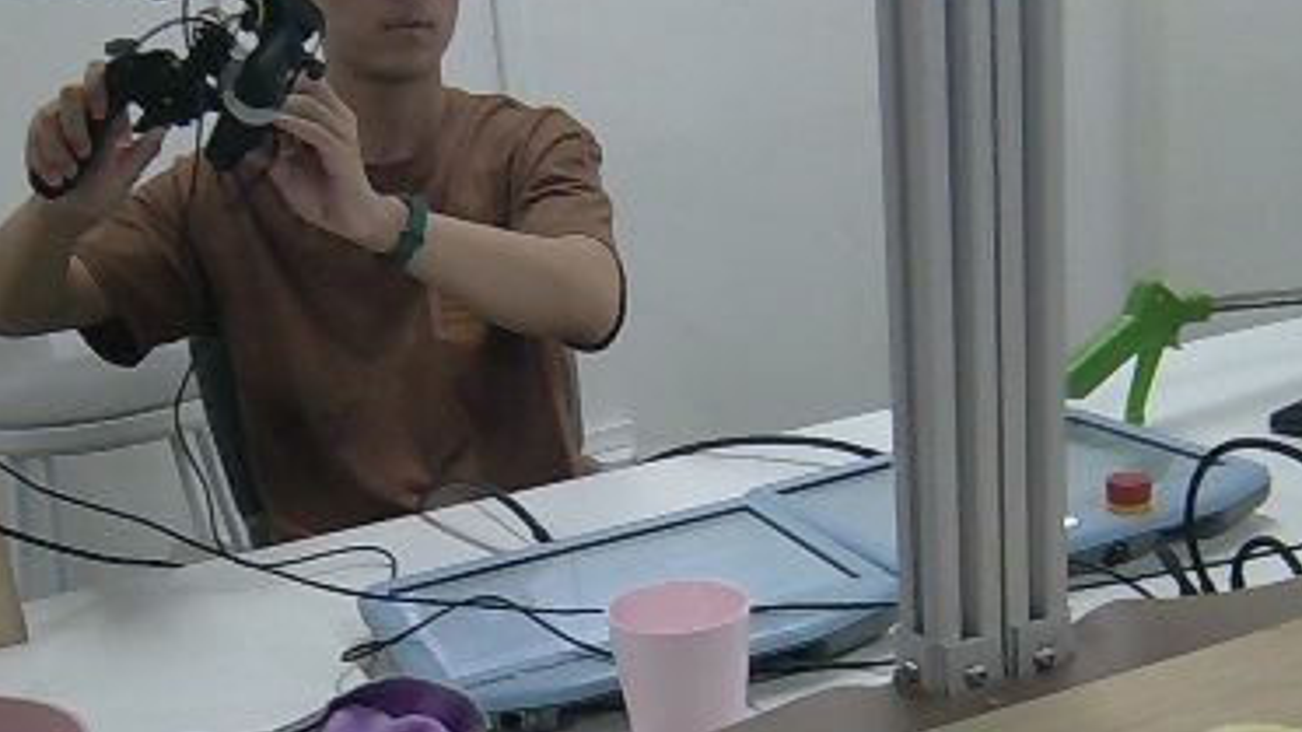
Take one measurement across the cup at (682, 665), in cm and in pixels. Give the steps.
Physical span ≈ 6.6 cm
Opposite edges: (617, 665), (747, 665)
Span in the image = 747 - 617 = 130 px
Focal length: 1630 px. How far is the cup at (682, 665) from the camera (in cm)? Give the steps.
Depth = focal length × physical span / span in the image = 1630 × 6.6 / 130 = 82.8 cm
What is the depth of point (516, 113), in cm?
162.3
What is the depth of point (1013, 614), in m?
0.647
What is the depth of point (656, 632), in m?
0.862
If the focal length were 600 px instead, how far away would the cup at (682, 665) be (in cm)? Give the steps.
Depth = focal length × physical span / span in the image = 600 × 6.6 / 130 = 30.5 cm
